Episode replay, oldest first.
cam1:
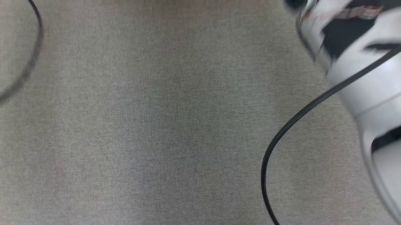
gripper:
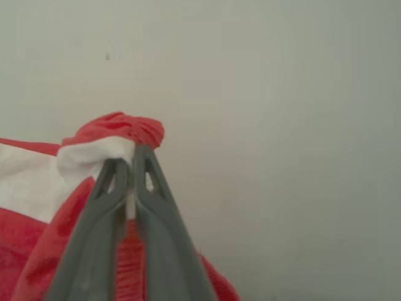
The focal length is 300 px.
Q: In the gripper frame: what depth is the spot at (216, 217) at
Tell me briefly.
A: Around 33.6 centimetres.
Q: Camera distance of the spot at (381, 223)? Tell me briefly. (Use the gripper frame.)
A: Around 30.8 centimetres.
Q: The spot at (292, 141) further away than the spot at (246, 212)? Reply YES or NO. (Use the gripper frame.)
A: NO
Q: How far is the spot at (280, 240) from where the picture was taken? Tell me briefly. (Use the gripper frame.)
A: The camera is 33.8 centimetres from the spot at (280, 240).
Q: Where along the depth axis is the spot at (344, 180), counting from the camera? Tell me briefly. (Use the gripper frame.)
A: 29.1 centimetres or so.
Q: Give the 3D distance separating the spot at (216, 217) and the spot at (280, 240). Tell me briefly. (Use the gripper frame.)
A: Roughly 6.8 centimetres.
